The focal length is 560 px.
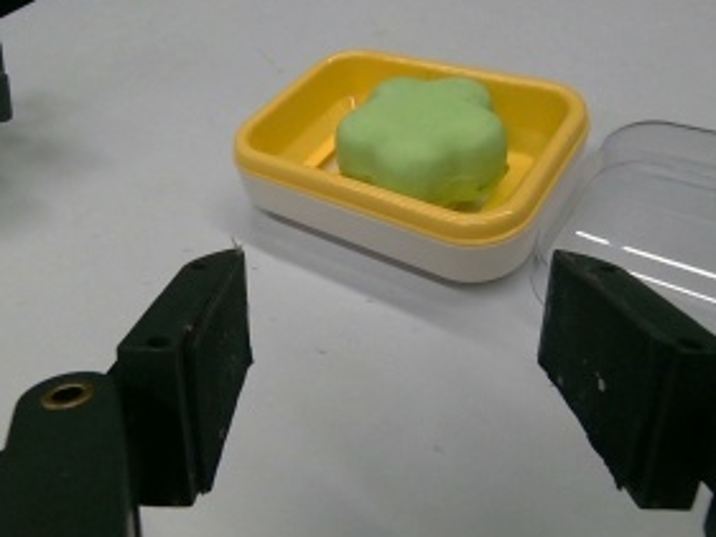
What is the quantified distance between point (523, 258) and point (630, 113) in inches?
4.73

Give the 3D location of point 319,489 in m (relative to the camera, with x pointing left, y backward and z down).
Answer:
(0.011, -0.165, 0.066)

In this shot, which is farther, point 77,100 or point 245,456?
point 77,100

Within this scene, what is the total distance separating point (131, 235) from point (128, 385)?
8.16 inches

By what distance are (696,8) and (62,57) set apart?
1.409 ft

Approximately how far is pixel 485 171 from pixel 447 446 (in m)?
0.098

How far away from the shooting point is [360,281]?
21.7cm

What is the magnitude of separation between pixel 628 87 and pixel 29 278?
0.301 meters

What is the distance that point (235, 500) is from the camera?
16.6 cm

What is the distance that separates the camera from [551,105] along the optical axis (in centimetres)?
22.4

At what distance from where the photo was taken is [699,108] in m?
0.257

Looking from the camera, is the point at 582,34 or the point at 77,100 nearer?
the point at 582,34

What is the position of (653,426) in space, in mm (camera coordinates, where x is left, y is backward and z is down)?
(-38, -72, 21)

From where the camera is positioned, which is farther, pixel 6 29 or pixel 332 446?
pixel 6 29

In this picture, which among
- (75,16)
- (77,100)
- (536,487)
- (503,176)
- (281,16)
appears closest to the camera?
(536,487)

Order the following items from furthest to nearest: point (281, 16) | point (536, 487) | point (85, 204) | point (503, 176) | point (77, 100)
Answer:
point (281, 16) > point (77, 100) > point (85, 204) > point (503, 176) > point (536, 487)

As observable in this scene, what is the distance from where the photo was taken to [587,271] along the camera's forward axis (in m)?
0.090

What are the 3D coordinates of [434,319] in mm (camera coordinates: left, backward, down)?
(-27, -200, 18)

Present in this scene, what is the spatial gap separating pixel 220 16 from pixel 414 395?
356mm

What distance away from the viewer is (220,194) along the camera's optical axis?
0.881 ft

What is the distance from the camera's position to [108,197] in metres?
0.282

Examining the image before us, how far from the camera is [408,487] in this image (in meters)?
0.162

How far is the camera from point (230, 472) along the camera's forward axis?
6.78 inches
